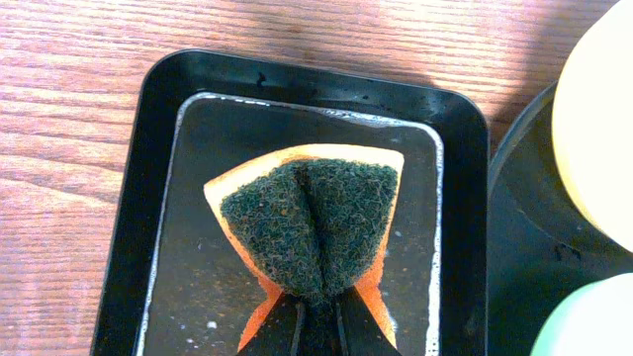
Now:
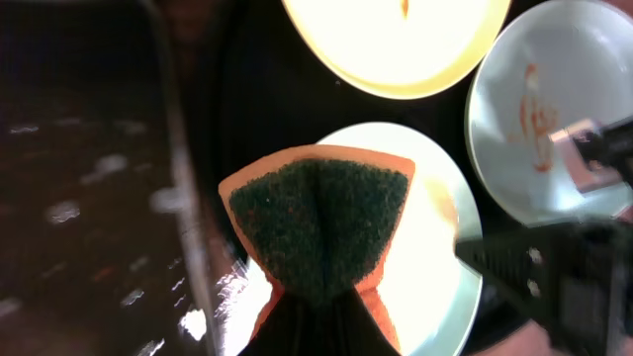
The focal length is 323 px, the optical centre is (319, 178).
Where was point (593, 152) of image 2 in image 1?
out of view
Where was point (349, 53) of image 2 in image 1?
[603, 208]
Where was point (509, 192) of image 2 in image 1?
out of view
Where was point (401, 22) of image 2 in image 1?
out of view
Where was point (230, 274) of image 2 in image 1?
out of view
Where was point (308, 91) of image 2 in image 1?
[552, 234]
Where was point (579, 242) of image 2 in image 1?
out of view
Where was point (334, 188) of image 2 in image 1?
moved
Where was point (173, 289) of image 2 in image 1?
out of view
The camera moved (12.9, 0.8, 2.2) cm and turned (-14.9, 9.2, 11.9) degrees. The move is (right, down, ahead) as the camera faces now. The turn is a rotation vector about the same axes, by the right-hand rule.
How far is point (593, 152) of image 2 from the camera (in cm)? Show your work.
In image 1: out of view, so can't triangulate
Depth ≈ 17.5 cm
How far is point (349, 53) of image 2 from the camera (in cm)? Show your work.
In image 1: (603, 208)
Lens distortion: small
Corrected for the turn = (603, 208) rotated by (14.9, -9.2, -11.9) degrees = (521, 76)
Disparity in x = 521 - 349 = 172 px
Pixels from centre = 521 - 319 = 202 px
Depth = (focal length · move right - pixels from centre · move ahead) / disparity = (323 · 12.9 - 202 · 2.2) / 172 = (4166.7 - 444.4) / 172 = 3722.3 / 172 = 21.6 cm
